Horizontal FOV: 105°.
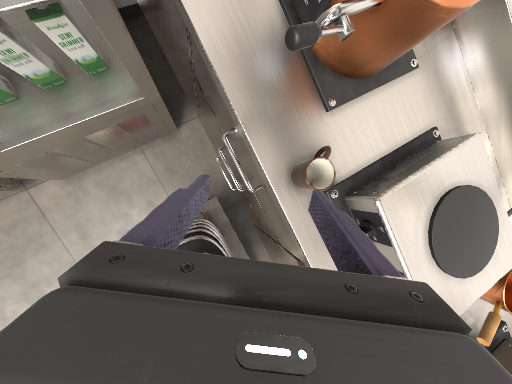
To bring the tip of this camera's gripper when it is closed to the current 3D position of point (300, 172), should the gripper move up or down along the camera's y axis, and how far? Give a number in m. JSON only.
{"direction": "up", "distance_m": 0.040}

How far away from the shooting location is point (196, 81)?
699mm

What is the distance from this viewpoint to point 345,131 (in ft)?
1.571

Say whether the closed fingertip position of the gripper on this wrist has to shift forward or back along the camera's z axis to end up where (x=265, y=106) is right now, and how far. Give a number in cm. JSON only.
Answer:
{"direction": "forward", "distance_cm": 22.1}

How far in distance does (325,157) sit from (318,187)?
0.063m

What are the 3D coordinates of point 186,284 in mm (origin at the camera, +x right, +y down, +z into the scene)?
(-22, 29, 63)

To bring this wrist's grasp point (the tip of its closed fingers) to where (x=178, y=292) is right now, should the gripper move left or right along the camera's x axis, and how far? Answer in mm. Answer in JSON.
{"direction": "left", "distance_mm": 28}

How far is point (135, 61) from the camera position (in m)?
0.502

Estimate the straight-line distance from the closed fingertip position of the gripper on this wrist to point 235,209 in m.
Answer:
1.131

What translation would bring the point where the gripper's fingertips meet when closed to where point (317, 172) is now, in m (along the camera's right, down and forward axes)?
(0.134, -0.045, 0.239)

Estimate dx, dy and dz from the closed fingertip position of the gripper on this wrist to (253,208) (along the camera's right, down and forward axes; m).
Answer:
(-0.017, 0.076, 0.720)

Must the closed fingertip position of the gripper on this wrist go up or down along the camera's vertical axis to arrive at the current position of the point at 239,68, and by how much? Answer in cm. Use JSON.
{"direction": "up", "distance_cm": 25.9}

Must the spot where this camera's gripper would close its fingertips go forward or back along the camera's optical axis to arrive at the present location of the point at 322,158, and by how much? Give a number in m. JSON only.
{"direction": "forward", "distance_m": 0.178}

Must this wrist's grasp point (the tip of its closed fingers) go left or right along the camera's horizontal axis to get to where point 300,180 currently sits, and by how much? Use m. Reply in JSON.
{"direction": "right", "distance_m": 0.085}

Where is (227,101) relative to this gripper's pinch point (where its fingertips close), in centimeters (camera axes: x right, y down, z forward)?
(-6.5, -19.2, 21.1)

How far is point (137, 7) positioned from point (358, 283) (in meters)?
1.647

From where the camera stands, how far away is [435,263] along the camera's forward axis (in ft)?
1.348

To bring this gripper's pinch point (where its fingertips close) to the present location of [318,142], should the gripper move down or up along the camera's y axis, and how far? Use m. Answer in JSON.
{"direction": "up", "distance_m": 0.117}

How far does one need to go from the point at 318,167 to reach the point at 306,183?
7.5 cm

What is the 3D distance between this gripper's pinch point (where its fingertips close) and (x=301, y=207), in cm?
26.8
